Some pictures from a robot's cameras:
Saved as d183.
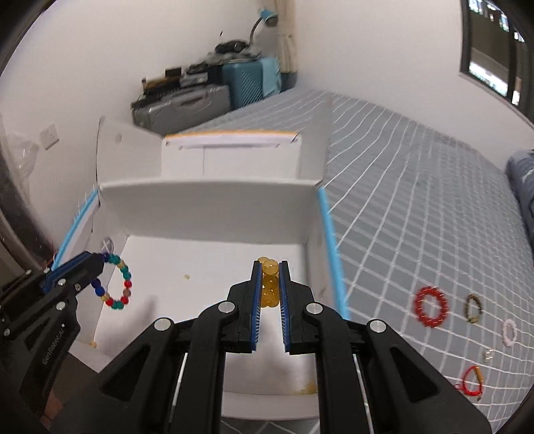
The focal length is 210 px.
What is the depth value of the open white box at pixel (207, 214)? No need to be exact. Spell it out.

Eleven inches

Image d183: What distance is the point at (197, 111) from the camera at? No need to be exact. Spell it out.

Thirty inches

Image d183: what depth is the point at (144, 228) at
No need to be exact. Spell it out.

Twelve inches

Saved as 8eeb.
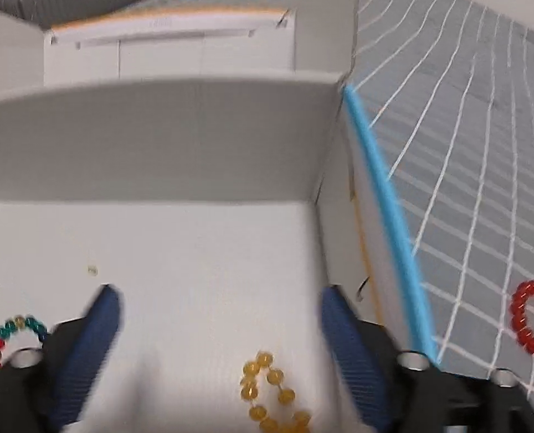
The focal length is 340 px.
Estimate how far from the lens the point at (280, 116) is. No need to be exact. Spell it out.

Eight inches

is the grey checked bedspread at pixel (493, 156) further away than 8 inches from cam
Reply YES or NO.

YES

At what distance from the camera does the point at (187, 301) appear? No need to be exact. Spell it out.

Nine inches

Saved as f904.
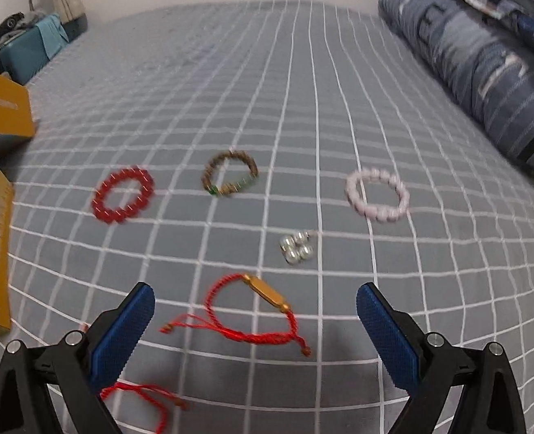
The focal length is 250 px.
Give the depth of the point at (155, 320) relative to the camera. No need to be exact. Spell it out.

Seven inches

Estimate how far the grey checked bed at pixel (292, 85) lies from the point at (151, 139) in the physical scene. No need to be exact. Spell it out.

Ten inches

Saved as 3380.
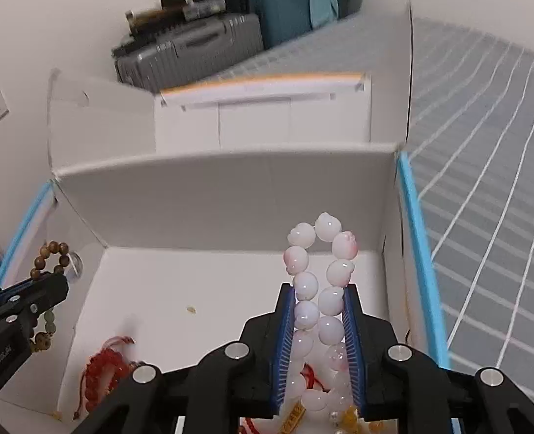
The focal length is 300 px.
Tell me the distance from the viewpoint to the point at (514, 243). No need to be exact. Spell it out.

Ten inches

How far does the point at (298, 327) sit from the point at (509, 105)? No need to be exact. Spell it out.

Twenty-seven inches

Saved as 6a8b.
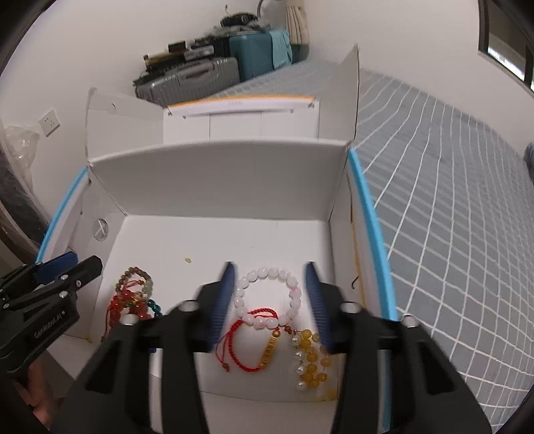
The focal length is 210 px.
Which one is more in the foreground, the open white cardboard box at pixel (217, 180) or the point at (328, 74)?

The open white cardboard box at pixel (217, 180)

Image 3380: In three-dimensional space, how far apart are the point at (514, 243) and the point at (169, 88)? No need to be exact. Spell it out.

Thirty-three inches

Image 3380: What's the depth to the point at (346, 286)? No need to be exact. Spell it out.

Four inches

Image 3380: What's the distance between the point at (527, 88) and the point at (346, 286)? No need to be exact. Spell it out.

Thirty-three inches

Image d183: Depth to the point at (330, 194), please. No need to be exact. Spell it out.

Seventeen inches

